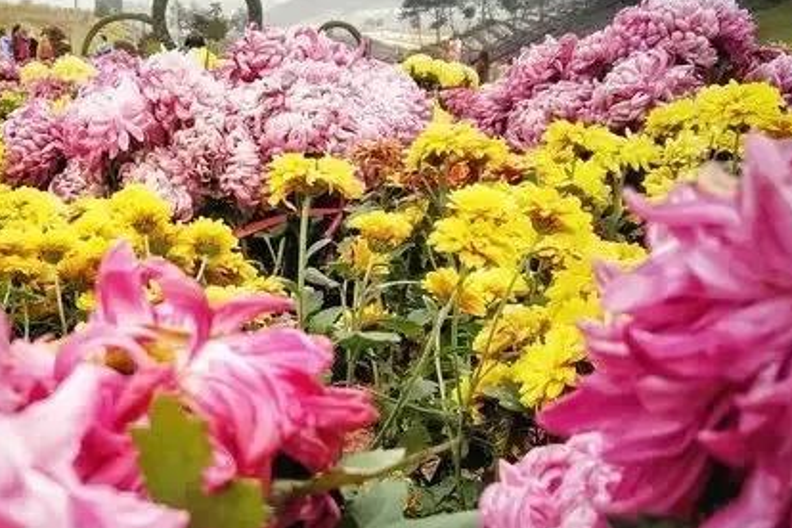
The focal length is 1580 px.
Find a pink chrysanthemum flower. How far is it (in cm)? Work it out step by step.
Pixel: (211, 377)
Edges: (92, 316), (341, 446)
Size in pixels = sqrt((341 - 92)^2 + (446 - 316)^2) = 281 px
Real size ≈ 11.0 cm
Distance = focal length * real size / size in pixels = 1580 * 11.0 / 281 = 61.9 cm
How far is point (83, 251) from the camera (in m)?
0.728
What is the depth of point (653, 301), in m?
0.602
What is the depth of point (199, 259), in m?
0.768
